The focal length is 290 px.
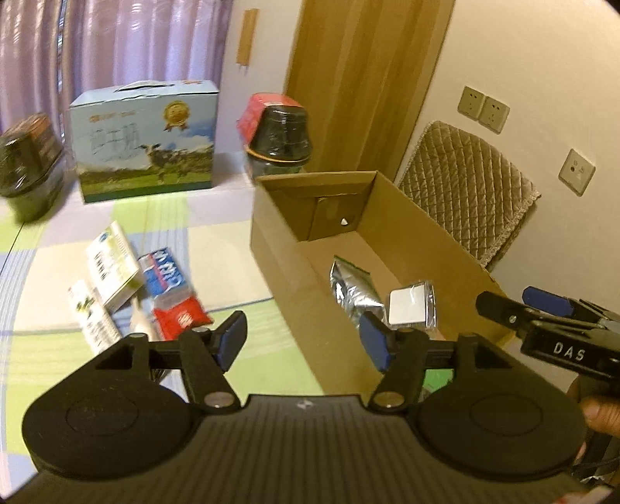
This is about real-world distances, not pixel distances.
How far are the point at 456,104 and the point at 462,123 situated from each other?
0.066m

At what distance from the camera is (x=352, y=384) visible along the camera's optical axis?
0.232 m

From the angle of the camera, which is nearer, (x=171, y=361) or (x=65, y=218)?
(x=171, y=361)

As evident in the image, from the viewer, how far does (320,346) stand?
0.275 m

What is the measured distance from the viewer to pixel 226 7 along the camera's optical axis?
0.943 m

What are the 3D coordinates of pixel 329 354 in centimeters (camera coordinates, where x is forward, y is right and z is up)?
(26.3, 2.3, -10.3)

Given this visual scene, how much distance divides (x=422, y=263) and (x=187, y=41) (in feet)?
4.304

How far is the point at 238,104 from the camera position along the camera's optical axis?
3.139 feet

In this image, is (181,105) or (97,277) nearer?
(97,277)

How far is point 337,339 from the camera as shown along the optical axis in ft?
0.792

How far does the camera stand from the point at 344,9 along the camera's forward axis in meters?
0.525

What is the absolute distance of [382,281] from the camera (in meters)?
0.452

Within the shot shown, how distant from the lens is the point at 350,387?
0.776ft

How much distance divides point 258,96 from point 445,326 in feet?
1.746

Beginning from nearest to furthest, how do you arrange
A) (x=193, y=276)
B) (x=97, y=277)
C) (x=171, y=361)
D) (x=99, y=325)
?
(x=171, y=361)
(x=99, y=325)
(x=97, y=277)
(x=193, y=276)

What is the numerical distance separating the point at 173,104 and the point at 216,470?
0.496 m

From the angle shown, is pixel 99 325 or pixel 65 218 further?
pixel 65 218

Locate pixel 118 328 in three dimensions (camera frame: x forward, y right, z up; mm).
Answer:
(293, -230, -101)

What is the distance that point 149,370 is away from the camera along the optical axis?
7.0cm

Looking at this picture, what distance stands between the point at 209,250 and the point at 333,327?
0.843 ft

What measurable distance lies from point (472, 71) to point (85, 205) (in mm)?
1035

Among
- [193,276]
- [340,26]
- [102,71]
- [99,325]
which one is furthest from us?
[102,71]

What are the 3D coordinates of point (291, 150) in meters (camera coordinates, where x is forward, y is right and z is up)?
(0.503, -0.024, 0.174)
